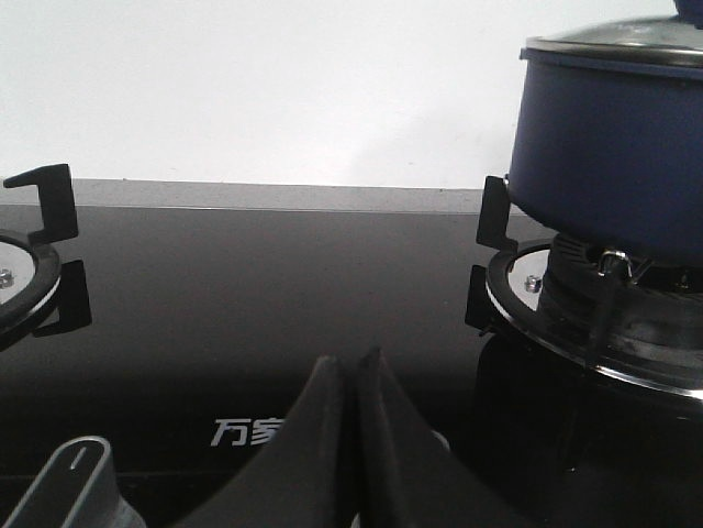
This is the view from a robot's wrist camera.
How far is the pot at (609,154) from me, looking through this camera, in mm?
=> 246
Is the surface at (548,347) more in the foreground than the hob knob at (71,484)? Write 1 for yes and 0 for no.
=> 0
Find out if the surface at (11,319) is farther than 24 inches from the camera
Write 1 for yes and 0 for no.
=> 0
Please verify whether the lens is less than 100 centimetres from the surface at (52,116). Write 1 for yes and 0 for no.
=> 1
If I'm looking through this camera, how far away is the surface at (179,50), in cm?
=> 50.0
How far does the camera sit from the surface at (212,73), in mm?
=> 510
